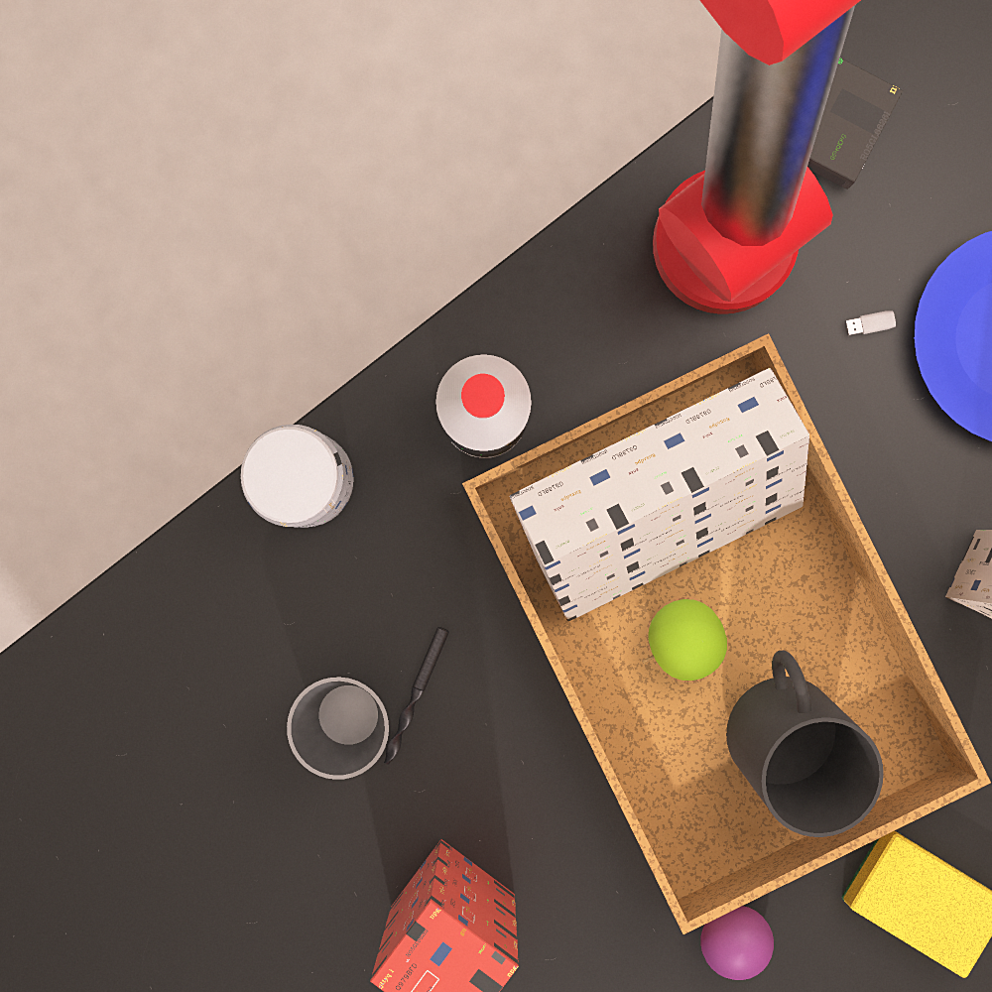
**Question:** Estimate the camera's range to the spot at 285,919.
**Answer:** 1.28 m

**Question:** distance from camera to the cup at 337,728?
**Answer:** 1.28 m

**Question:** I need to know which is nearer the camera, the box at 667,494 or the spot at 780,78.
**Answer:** the spot at 780,78

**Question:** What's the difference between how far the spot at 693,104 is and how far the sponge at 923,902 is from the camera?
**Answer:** 1.00 m

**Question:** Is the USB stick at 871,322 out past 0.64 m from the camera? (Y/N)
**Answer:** Y

